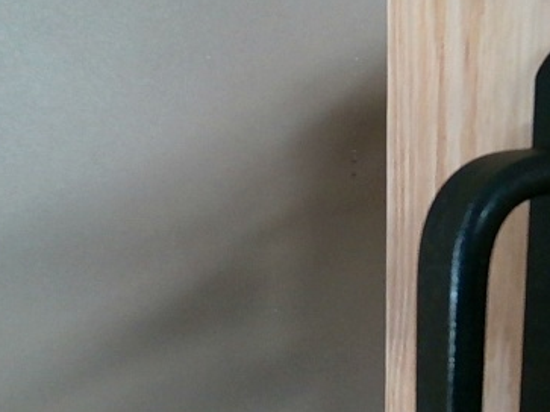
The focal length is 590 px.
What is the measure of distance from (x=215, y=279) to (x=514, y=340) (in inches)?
9.19

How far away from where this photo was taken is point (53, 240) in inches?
12.29

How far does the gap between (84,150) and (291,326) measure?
0.16 m

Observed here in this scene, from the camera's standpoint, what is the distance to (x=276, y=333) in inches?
14.04

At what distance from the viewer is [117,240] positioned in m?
0.32

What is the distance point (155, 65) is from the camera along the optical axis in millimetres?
315

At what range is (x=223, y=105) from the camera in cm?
32.7

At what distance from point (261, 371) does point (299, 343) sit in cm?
3.0

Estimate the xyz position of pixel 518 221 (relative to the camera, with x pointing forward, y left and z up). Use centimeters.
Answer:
(12.3, -5.2, -0.3)

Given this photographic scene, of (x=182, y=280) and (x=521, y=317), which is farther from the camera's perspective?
(x=182, y=280)

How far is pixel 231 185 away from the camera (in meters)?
0.34

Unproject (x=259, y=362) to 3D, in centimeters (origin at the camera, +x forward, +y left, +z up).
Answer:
(35.6, 0.9, -9.7)

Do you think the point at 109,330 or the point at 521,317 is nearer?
the point at 521,317

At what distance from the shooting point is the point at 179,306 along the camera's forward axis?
0.34 meters

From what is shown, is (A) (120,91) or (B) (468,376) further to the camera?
(A) (120,91)

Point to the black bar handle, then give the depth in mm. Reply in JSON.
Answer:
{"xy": [455, 399], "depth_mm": 91}

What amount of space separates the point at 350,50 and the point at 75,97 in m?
0.15

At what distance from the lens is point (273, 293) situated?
35.2cm
